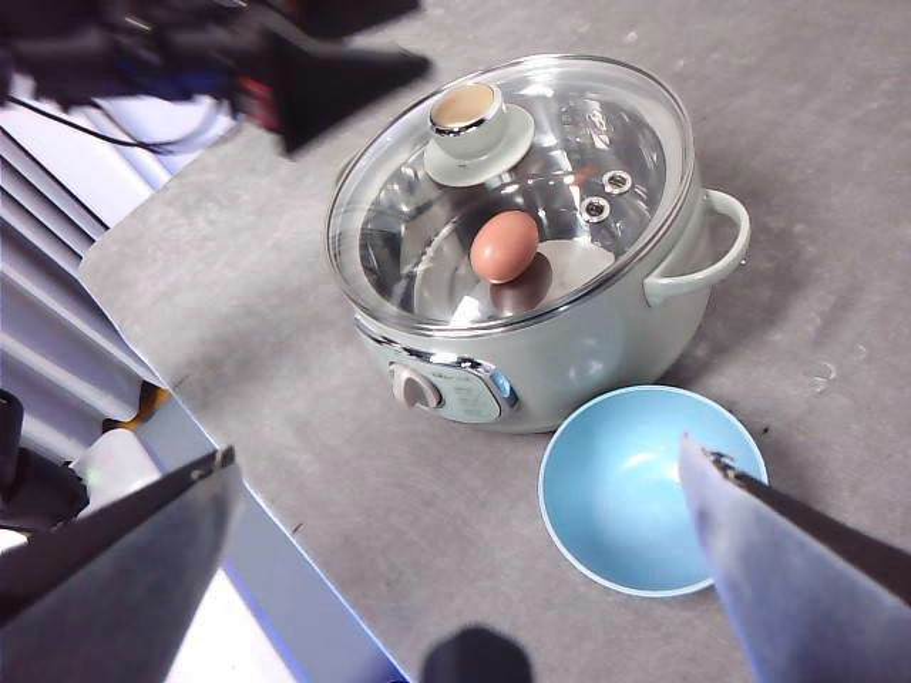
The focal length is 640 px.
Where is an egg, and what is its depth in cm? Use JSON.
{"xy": [504, 248], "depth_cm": 44.7}
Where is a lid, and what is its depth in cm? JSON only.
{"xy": [571, 141], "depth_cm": 45.4}
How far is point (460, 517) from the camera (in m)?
0.436
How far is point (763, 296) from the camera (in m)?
0.455
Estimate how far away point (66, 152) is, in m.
1.304
